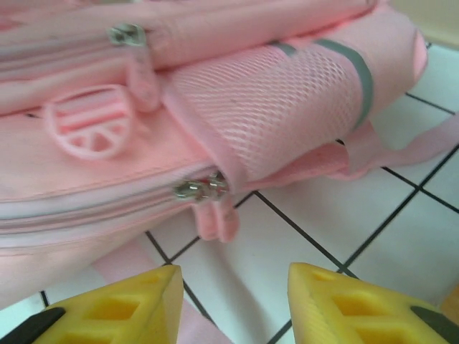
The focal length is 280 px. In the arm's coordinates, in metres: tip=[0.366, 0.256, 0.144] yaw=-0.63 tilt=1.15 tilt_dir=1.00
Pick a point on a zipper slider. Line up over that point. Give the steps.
Zipper slider: at (216, 214)
Where the gripper would land: (263, 343)
Error right in the picture ≈ -0.011 m
Error up in the picture ≈ 0.039 m
Picture right, in the arm's axes = (cos(yaw), sin(yaw)) = (cos(-0.63), sin(-0.63)) = (0.808, -0.589)
Picture up, in the arm's axes = (-sin(yaw), cos(yaw)) = (0.589, 0.808)
Move = error right × picture right + error up × picture up = -0.011 × (0.808, -0.589) + 0.039 × (0.589, 0.808) = (0.014, 0.038) m
New position = tip + move = (0.366, 0.256) + (0.014, 0.038) = (0.380, 0.294) m
Length of the move = √(0.014² + 0.038²) = 0.040 m
Lined up before moving (within 0.02 m)? 0.040 ≥ 0.02, so no
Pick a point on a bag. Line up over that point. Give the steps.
Bag: at (191, 104)
Where the gripper would land: (263, 343)
Error right in the picture ≈ -0.017 m
Error up in the picture ≈ 0.078 m
Picture right, in the arm's axes = (cos(yaw), sin(yaw)) = (cos(-0.63), sin(-0.63)) = (0.808, -0.589)
Picture up, in the arm's axes = (-sin(yaw), cos(yaw)) = (0.589, 0.808)
Move = error right × picture right + error up × picture up = -0.017 × (0.808, -0.589) + 0.078 × (0.589, 0.808) = (0.032, 0.073) m
New position = tip + move = (0.366, 0.256) + (0.032, 0.073) = (0.398, 0.329) m
Length of the move = √(0.032² + 0.073²) = 0.080 m
Lined up before moving (within 0.02 m)? 0.080 ≥ 0.02, so no
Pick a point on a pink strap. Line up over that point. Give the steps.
Pink strap: at (130, 261)
Where the gripper would land: (263, 343)
Error right in the picture ≈ -0.110 m
Error up in the picture ≈ 0.066 m
Picture right, in the arm's axes = (cos(yaw), sin(yaw)) = (cos(-0.63), sin(-0.63)) = (0.808, -0.589)
Picture up, in the arm's axes = (-sin(yaw), cos(yaw)) = (0.589, 0.808)
Move = error right × picture right + error up × picture up = -0.110 × (0.808, -0.589) + 0.066 × (0.589, 0.808) = (-0.050, 0.118) m
New position = tip + move = (0.366, 0.256) + (-0.050, 0.118) = (0.316, 0.374) m
Length of the move = √((-0.050)² + 0.118²) = 0.128 m
Lined up before moving (within 0.02 m)? 0.128 ≥ 0.02, so no
